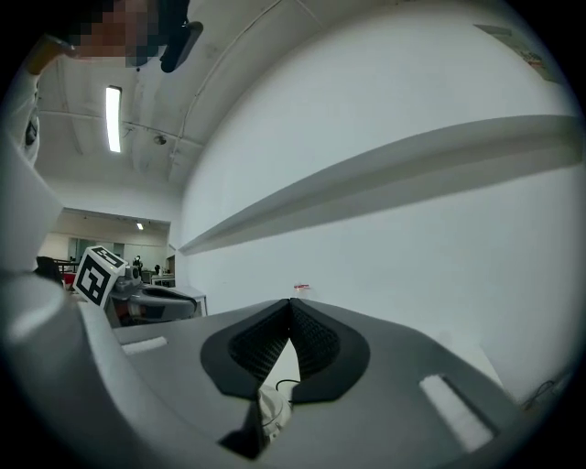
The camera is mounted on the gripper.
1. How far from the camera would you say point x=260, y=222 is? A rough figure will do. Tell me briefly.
Point x=260, y=222 appears at a camera distance of 0.90 m.
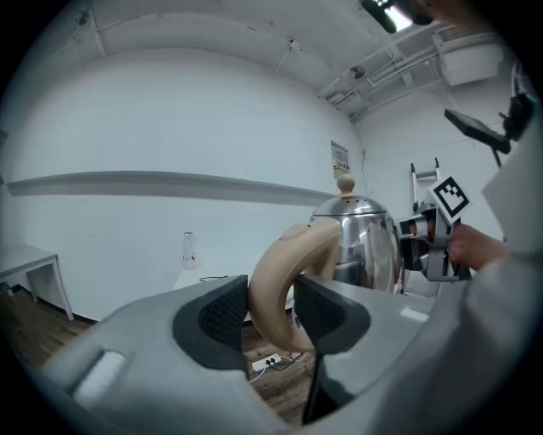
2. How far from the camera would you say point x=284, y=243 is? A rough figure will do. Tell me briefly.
Point x=284, y=243 appears at a camera distance of 0.09 m.
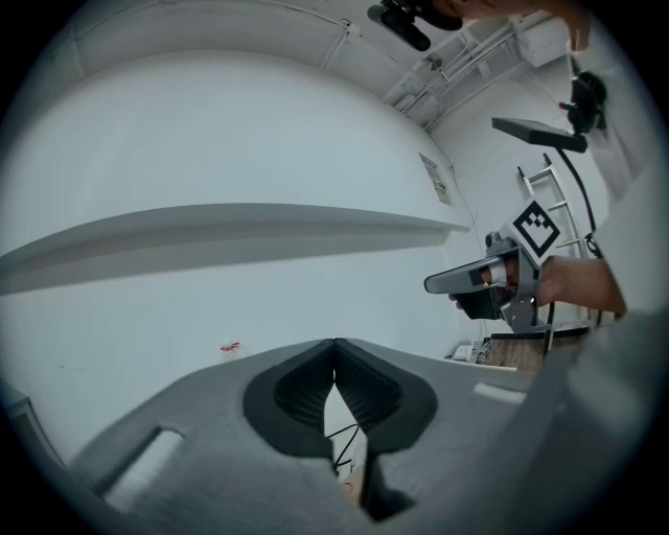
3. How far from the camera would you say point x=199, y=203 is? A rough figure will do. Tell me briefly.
Point x=199, y=203 appears at a camera distance of 0.34 m.
